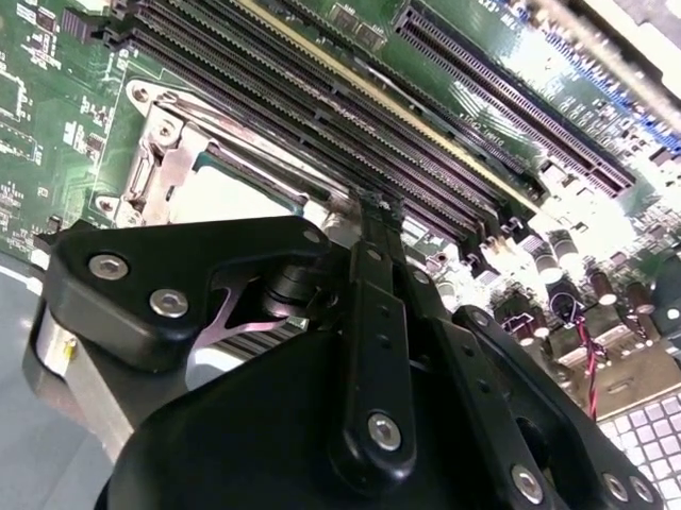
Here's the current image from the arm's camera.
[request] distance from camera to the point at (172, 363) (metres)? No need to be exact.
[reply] About 0.07 metres.
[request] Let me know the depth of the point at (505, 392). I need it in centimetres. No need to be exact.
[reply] Close to 10 centimetres.
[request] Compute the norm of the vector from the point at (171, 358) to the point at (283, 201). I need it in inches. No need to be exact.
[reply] Roughly 4 inches in a straight line.
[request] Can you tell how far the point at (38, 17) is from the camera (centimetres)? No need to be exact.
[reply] It's about 13 centimetres away.
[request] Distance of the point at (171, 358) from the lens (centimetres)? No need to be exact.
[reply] The depth is 7 centimetres.
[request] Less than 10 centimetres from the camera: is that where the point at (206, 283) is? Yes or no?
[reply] yes
